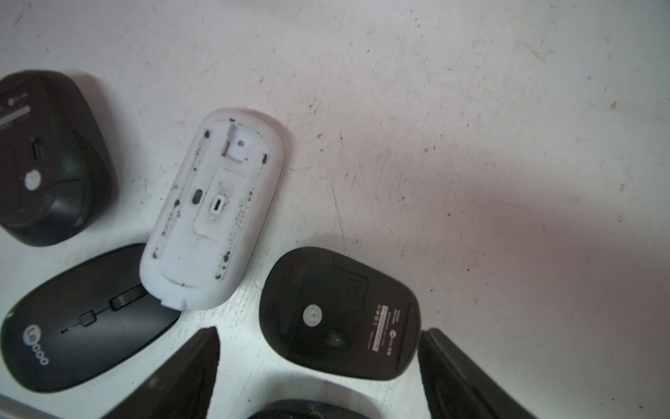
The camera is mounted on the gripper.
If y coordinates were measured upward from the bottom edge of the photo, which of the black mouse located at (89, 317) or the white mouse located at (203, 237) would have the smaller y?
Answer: The black mouse.
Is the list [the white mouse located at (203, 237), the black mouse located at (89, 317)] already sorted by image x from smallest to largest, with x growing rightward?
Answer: No.
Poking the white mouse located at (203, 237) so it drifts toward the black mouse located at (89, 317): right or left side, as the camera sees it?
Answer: Right.
